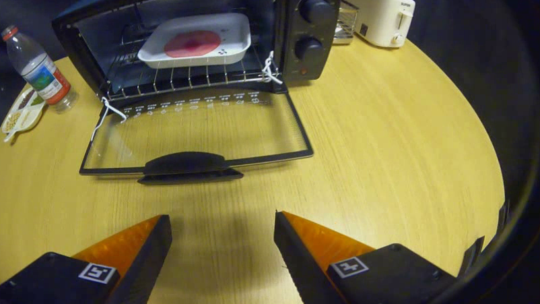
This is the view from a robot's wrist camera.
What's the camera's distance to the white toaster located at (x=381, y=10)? around 32.2 centimeters
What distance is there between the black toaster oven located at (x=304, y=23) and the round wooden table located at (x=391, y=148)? around 22.1 centimeters
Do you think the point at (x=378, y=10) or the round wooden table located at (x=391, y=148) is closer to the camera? the round wooden table located at (x=391, y=148)
